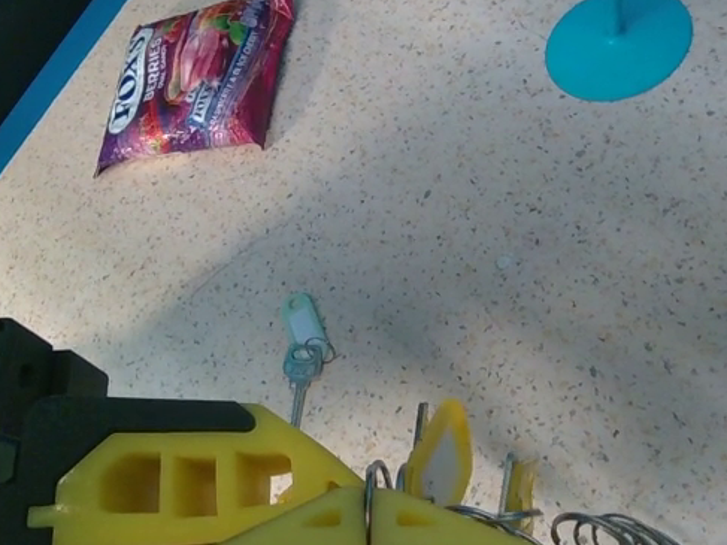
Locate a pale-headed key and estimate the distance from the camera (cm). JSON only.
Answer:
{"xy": [305, 339], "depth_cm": 33.5}

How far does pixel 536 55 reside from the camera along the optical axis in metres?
0.35

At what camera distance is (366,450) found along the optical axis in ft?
0.98

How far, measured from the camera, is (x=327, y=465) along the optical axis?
0.11 metres

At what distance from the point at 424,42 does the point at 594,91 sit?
11.9 centimetres

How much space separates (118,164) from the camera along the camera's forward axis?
0.47m

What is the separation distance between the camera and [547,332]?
285mm

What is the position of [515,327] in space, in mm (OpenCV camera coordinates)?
(76, 28, 292)

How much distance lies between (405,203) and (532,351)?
0.12 metres

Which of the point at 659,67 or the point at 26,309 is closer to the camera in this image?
the point at 659,67

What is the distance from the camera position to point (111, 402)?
0.10m

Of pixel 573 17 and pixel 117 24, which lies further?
pixel 117 24

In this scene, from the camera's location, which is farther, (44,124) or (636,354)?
(44,124)

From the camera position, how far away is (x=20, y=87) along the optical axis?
1.934 ft

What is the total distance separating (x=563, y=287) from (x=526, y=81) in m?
0.13

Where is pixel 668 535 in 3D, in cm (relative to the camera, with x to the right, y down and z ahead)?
(12.5, 10.8, 23.3)

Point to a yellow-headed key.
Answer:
(438, 456)

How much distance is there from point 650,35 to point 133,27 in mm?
433

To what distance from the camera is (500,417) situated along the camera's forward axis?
0.28 meters
